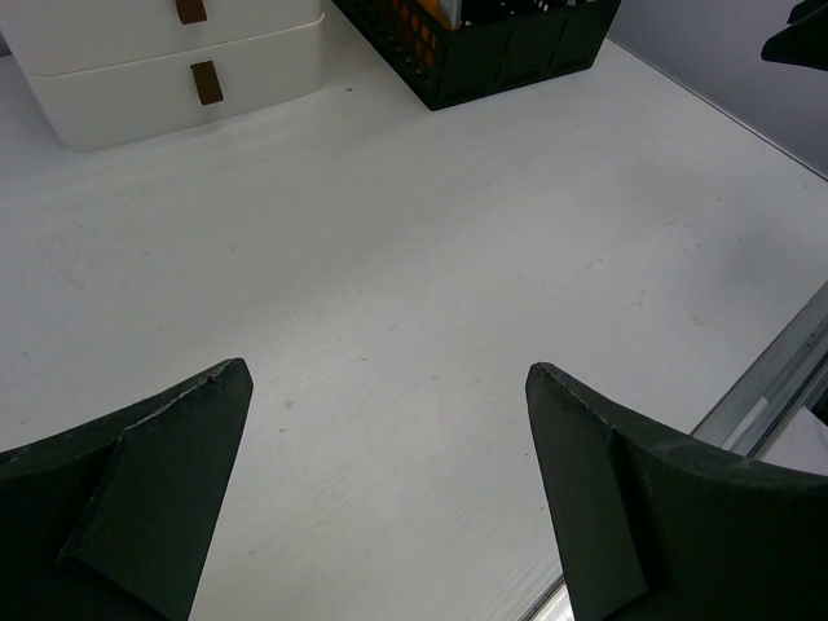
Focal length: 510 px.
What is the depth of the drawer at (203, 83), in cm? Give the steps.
Physical span ≈ 25.6 cm
Opposite edges: (47, 115), (321, 60)
Apparent span = √((321 - 47)² + (115 - 60)²) = 279 px
Depth = focal length × physical span / apparent span = 510 × 25.6 / 279 = 46.8 cm
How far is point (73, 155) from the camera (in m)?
0.46
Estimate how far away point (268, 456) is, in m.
0.34
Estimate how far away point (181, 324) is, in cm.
38.8
